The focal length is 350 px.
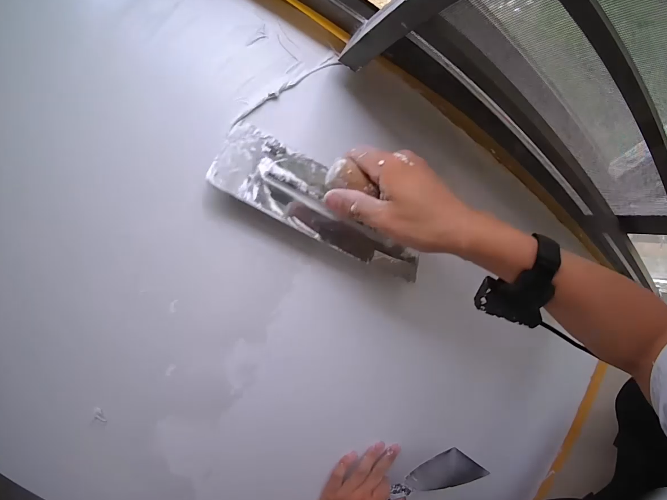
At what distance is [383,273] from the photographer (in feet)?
1.26

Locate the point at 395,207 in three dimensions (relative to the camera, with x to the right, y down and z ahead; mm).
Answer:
(49, -34, 274)

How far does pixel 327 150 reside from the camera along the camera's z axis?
36.2 cm

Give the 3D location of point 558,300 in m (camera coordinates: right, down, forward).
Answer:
(0.194, 0.049, 0.256)

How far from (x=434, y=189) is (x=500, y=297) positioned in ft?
0.41

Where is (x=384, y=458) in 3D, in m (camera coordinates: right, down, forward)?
(0.061, 0.289, 0.412)

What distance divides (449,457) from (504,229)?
0.922ft

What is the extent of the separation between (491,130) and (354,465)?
1.551 ft

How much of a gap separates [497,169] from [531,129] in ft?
0.52

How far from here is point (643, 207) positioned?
334 millimetres

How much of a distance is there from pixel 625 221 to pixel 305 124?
0.48 metres

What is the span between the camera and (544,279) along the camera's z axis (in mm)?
247

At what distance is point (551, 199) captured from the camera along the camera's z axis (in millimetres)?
470

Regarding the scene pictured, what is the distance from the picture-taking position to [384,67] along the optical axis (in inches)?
14.33

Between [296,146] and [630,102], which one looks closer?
[630,102]

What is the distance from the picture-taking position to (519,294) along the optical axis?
0.886 feet

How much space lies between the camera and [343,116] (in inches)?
14.52

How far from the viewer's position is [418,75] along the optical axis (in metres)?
0.36

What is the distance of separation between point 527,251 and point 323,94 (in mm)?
264
